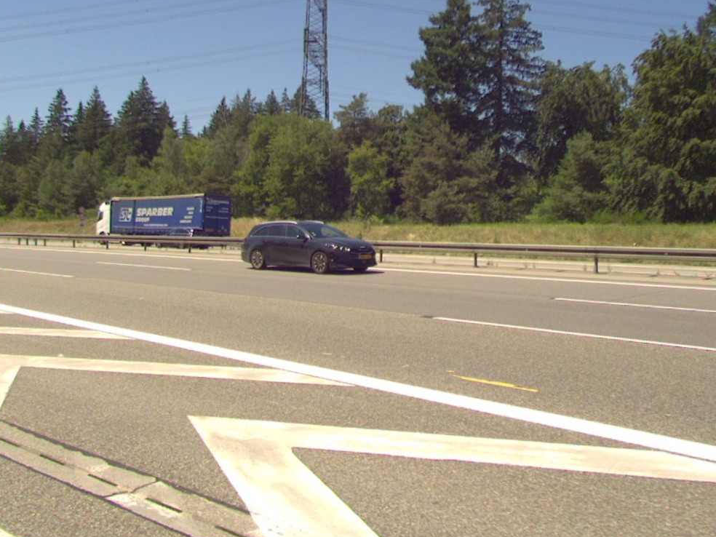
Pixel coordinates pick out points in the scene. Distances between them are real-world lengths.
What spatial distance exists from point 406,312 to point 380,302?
171cm

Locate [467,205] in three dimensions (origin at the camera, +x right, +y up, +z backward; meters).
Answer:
(10.74, 6.05, -71.64)

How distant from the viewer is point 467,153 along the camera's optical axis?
256 feet

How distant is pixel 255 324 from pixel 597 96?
240ft

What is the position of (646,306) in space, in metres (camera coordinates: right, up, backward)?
(5.16, -0.64, -13.28)

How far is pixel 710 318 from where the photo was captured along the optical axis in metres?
11.5

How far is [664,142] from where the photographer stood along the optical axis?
2384 inches

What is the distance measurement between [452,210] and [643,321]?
57537 mm

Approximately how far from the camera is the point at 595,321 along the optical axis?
1138 cm

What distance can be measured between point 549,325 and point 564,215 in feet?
190

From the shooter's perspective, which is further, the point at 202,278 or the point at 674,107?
the point at 674,107

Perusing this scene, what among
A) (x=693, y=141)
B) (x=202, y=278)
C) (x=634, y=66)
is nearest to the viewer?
(x=202, y=278)

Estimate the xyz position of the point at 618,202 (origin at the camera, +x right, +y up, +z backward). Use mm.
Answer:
(22389, 5532, -62992)

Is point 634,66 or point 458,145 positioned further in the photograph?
point 458,145

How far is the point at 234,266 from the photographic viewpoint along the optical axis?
2243 centimetres

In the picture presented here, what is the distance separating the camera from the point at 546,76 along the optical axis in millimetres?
78646

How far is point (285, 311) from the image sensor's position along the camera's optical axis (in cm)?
1311

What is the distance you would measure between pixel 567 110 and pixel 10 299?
69226 mm

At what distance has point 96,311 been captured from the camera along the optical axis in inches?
525

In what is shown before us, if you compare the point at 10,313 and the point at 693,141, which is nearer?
the point at 10,313

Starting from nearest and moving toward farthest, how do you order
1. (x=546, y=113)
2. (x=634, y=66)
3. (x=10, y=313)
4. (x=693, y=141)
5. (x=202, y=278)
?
1. (x=10, y=313)
2. (x=202, y=278)
3. (x=693, y=141)
4. (x=634, y=66)
5. (x=546, y=113)

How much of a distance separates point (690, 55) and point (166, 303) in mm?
59156

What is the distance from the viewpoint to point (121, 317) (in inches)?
490
